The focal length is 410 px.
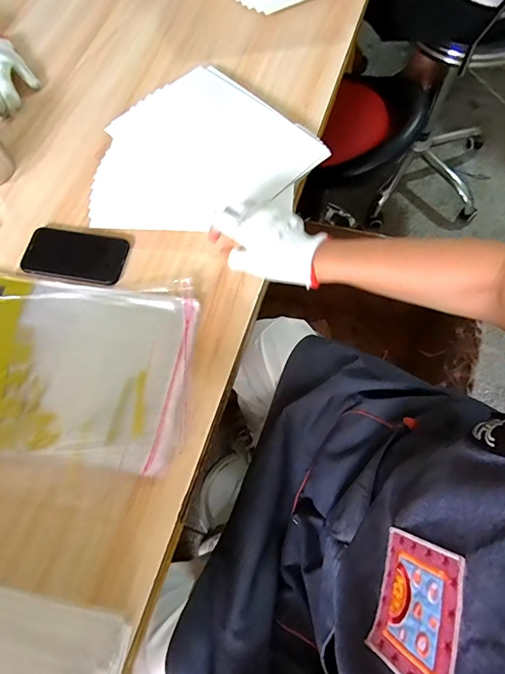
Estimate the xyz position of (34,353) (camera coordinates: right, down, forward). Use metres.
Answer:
(-0.294, 0.022, 0.551)

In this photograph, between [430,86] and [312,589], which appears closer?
[312,589]

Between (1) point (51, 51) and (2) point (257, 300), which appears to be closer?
(2) point (257, 300)

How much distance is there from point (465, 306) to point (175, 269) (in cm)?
37.5

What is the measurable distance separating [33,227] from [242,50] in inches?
18.58

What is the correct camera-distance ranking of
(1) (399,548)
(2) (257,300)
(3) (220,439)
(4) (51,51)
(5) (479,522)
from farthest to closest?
(3) (220,439)
(4) (51,51)
(2) (257,300)
(1) (399,548)
(5) (479,522)

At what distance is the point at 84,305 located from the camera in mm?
563

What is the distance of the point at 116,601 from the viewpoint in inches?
17.09

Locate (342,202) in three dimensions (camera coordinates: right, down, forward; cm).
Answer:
(34.3, -51.5, 156.3)

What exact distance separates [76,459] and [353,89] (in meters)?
1.05

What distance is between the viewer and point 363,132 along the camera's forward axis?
105.6cm

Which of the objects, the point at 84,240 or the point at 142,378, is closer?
the point at 142,378

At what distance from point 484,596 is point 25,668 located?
31.0cm

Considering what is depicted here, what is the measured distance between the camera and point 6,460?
498 millimetres

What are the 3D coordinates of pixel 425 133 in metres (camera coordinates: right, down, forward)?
(0.605, -0.714, 1.431)

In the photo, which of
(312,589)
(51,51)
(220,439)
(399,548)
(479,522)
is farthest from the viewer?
(220,439)

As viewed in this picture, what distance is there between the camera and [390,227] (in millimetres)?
1620

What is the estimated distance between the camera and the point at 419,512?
0.945 feet

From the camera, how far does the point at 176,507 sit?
473 mm

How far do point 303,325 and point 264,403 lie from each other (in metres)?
0.15

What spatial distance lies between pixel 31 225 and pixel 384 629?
0.66 m

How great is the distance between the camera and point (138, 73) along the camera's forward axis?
720 mm

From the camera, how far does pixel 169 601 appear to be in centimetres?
56.2
